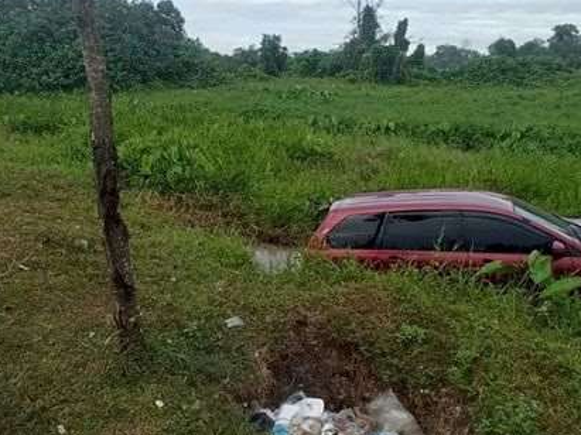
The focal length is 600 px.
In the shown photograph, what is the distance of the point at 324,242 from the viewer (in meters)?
5.91

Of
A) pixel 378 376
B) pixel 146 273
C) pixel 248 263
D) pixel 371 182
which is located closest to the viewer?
pixel 378 376

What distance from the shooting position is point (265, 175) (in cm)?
999

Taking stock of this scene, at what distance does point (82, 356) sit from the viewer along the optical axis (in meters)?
3.79

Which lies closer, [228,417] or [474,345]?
[228,417]

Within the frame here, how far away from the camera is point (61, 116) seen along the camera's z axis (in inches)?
601

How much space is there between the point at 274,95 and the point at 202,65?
6.20 metres

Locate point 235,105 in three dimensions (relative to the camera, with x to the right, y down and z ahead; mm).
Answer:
(-1983, -3991, 21456)

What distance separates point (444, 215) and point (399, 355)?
208 cm

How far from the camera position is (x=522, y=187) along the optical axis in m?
9.56

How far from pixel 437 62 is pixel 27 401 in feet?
217

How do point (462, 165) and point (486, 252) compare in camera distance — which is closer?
point (486, 252)

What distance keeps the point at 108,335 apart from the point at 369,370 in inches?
70.6

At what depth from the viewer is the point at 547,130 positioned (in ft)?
52.5

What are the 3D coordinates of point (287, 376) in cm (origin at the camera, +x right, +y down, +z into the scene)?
(-2, 106, 396)

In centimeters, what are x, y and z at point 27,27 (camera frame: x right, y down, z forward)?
(-1143, -825, 2580)

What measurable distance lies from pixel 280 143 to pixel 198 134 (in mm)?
1602

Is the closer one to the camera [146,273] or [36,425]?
[36,425]

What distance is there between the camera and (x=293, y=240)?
339 inches

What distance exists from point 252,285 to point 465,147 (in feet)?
38.0

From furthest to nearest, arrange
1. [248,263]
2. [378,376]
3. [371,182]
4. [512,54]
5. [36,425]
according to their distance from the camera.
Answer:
[512,54] > [371,182] > [248,263] > [378,376] > [36,425]

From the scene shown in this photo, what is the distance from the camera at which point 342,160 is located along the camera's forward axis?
37.8ft

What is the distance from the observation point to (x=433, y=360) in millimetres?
3929
